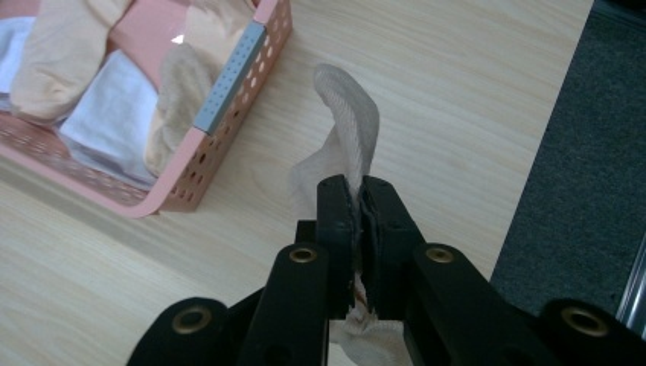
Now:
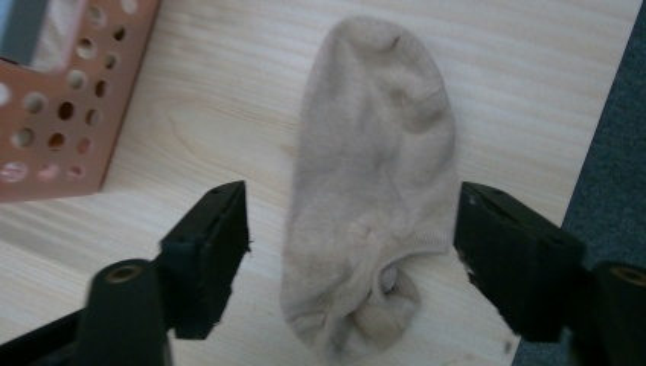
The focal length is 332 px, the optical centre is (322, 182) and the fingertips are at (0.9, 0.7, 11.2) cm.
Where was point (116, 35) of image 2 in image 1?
[234, 115]
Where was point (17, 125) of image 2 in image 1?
[186, 165]
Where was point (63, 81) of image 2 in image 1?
[209, 141]
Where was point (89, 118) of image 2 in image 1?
[208, 163]
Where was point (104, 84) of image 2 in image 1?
[220, 143]
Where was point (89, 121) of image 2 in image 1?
[207, 165]
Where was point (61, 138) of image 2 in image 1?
[194, 174]
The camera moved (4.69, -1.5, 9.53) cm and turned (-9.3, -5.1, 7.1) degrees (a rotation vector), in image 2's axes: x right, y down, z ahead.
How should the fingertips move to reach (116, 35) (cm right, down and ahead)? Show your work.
Match in image 1: (234, 115)
Lens distortion: small
Corrected for the turn = (234, 115) rotated by (9.3, 5.1, -7.1) degrees = (251, 69)
Disparity in x = 251 - 116 = 135 px
Pixels from centre = 251 - 322 = -71 px
Depth = (focal length * move right - pixels from centre * move ahead) / disparity = (332 * 4.69 - (-71) * 9.53) / 135 = (1557.08 - (-676.63)) / 135 = 2233.71 / 135 = 16.5 cm
Right of the camera = (x - centre x) * depth / focal length = (116 - 322) * 16.5 / 332 = -10.2 cm
Down from the camera = (y - centre y) * depth / focal length = (35 - 182) * 16.5 / 332 = -7.3 cm
Offset = (right, down, depth) - fingertips = (-10.2, -7.3, 16.5) - (0.9, 0.7, 11.2) = (-11.1, -8.0, 5.3) cm
Between the fingers? no
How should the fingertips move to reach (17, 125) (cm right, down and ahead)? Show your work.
Match in image 1: (186, 165)
Lens distortion: small
Corrected for the turn = (186, 165) rotated by (9.3, 5.1, -7.1) degrees = (213, 127)
Disparity in x = 213 - 17 = 196 px
Pixels from centre = 213 - 322 = -109 px
Depth = (focal length * move right - pixels from centre * move ahead) / disparity = (332 * 4.69 - (-109) * 9.53) / 196 = (1557.08 - (-1038.77)) / 196 = 2595.85 / 196 = 13.2 cm
Right of the camera = (x - centre x) * depth / focal length = (17 - 322) * 13.2 / 332 = -12.1 cm
Down from the camera = (y - centre y) * depth / focal length = (125 - 182) * 13.2 / 332 = -2.3 cm
Offset = (right, down, depth) - fingertips = (-12.1, -2.3, 13.2) - (0.9, 0.7, 11.2) = (-13.0, -3.0, 2.0) cm
Between the fingers? no
